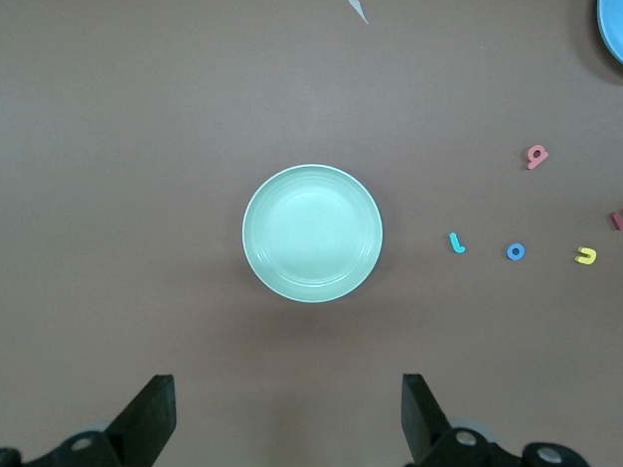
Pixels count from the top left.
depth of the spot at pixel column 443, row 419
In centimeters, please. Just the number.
11.5
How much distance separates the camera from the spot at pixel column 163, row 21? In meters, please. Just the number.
0.527
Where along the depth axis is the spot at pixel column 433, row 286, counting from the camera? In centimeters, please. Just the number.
57.8
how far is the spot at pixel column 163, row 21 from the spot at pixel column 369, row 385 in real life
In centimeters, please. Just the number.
61.1
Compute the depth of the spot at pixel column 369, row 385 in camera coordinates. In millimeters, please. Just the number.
604
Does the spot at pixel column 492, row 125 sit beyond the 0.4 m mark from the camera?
yes
